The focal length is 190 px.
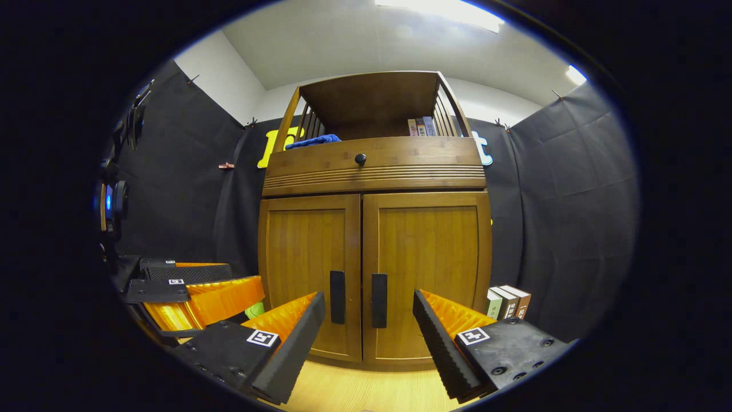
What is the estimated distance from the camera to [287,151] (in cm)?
44.4

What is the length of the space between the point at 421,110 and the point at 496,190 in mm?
648

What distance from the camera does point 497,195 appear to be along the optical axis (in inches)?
33.34

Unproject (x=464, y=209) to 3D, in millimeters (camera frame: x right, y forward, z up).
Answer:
(202, 341, 1)

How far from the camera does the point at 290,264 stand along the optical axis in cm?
38.7

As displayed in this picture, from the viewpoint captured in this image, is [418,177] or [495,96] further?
[495,96]

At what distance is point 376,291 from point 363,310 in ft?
0.26

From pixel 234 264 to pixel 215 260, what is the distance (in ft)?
0.43

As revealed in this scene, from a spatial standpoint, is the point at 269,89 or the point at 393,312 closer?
the point at 393,312

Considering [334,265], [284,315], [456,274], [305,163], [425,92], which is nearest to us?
[284,315]

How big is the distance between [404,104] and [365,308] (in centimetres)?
86.3

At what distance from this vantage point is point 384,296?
31.7 centimetres

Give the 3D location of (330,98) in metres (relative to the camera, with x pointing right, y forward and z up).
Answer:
(-0.156, 0.644, 0.549)

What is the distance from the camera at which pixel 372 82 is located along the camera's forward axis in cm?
55.4

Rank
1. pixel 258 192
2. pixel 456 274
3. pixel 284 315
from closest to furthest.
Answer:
pixel 284 315 < pixel 456 274 < pixel 258 192

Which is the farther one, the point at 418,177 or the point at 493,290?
the point at 493,290

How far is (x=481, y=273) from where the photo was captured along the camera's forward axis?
305mm

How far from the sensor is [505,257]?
793 millimetres

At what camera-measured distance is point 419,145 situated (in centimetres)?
38.7

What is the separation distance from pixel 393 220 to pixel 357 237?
0.276ft

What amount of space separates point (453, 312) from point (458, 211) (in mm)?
292

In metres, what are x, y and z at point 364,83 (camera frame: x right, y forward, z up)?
(-0.009, 0.560, 0.568)

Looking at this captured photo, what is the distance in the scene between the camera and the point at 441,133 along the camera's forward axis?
629 mm
